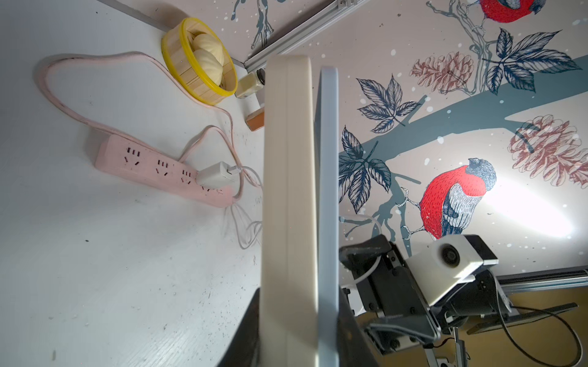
Were the photo reflected across its horizontal midline, where would the pink power strip end up, left or right?
Answer:
left
A puck slides from the pink power strip horizontally toward the right border of the image. Will it go over the image's central vertical line?
Answer:
yes
